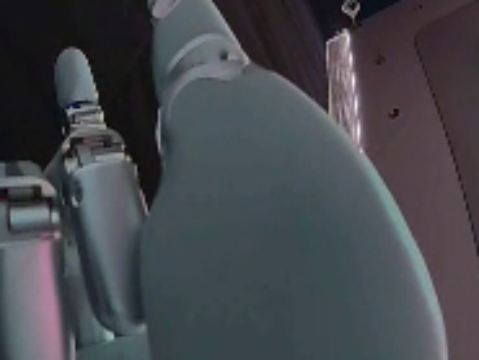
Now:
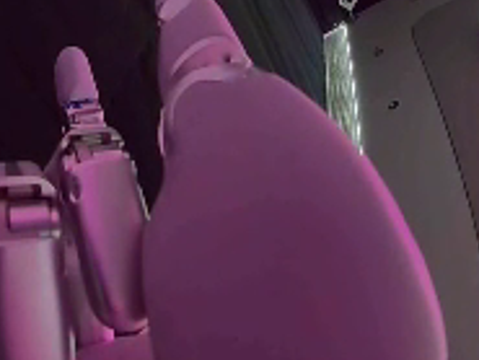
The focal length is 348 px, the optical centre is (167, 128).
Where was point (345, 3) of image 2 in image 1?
[348, 11]
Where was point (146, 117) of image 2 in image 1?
[144, 118]
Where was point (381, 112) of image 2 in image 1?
[383, 120]
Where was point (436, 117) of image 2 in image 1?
[437, 127]
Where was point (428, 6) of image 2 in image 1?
[431, 15]
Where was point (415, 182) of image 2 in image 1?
[415, 191]
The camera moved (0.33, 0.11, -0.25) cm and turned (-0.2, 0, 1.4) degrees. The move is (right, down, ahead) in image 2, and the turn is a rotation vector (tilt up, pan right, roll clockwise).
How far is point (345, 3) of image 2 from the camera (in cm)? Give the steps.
Match in image 1: (348, 11)
Lens distortion: too large to triangulate
Depth ~ 272.6 cm
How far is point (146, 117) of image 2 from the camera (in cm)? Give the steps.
Match in image 1: (144, 118)
Lens distortion: small
With the camera's turn undone = (144, 118) rotated by (0.2, 0, -1.4) degrees = (144, 117)
Shift in x = 144 - 146 = -2 px, too small to triangulate
Depth ~ 76.5 cm
